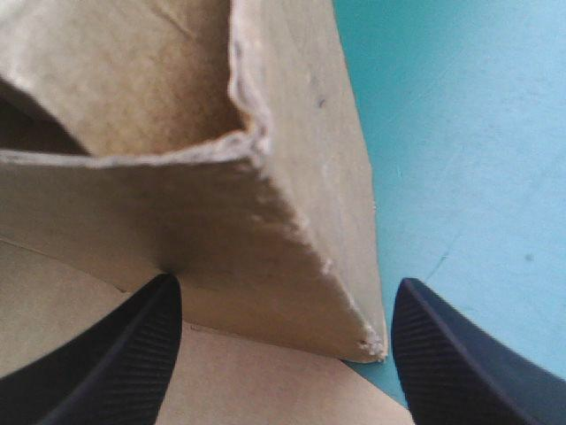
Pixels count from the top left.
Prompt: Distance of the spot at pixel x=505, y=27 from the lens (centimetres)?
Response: About 27.6 centimetres

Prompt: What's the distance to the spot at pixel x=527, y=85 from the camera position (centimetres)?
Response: About 25.3 centimetres

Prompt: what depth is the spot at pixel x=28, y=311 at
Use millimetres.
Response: About 269 millimetres

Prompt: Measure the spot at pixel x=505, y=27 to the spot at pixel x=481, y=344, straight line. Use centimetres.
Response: About 25.3 centimetres

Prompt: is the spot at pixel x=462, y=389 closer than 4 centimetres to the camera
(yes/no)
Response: No

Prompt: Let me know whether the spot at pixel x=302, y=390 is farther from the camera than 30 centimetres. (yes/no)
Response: No

